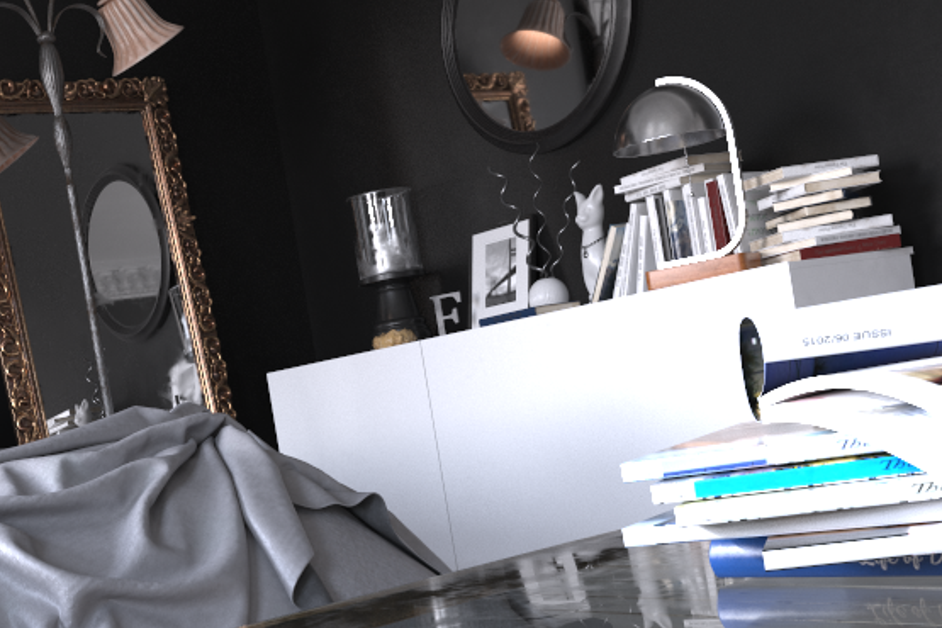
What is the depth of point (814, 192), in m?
4.248
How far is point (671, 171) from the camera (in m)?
4.658
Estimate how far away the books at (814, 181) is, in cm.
427.6
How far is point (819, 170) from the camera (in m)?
4.244
